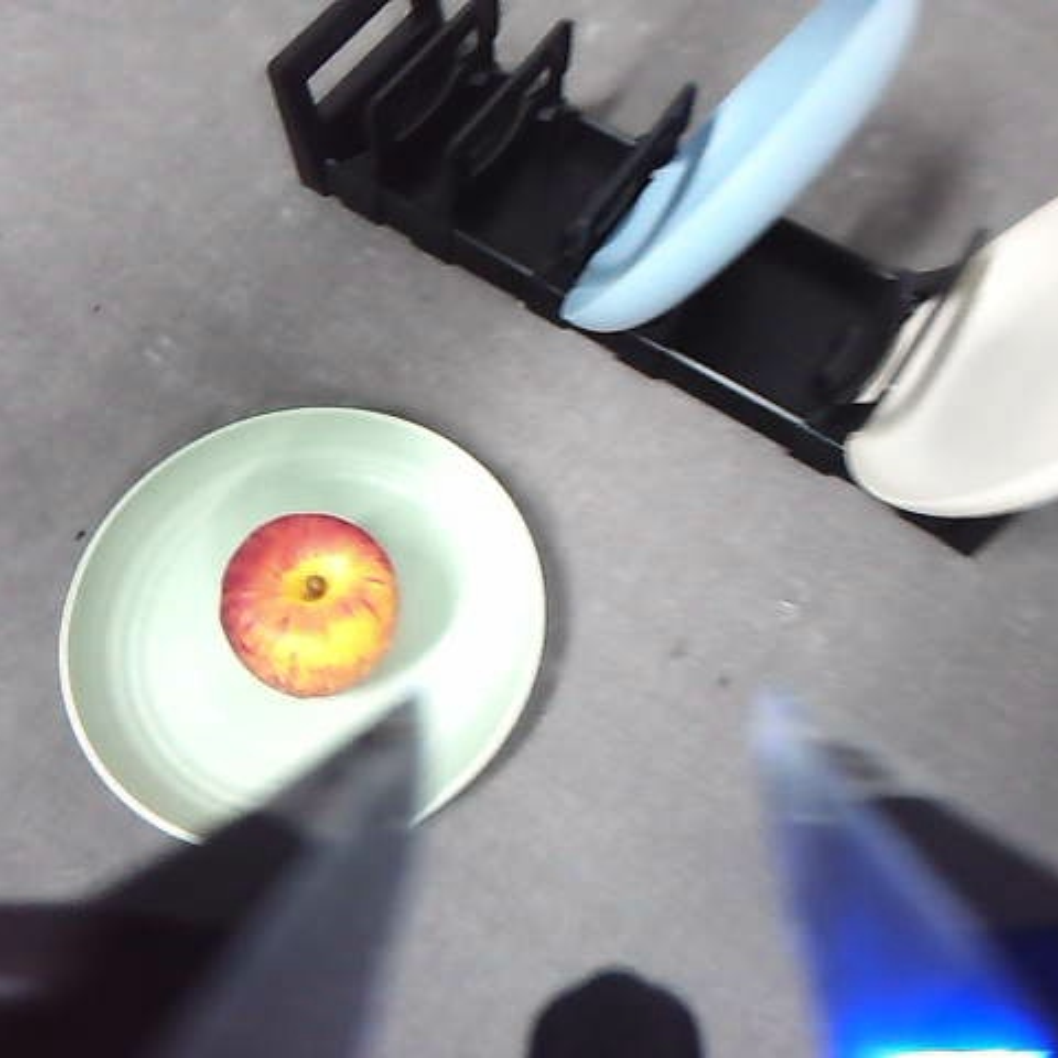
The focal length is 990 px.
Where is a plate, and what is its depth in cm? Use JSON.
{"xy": [166, 686], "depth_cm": 42.3}
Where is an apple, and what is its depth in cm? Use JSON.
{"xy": [311, 602], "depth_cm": 38.3}
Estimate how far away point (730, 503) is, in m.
0.48
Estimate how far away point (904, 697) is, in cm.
44.9
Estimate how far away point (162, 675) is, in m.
0.42
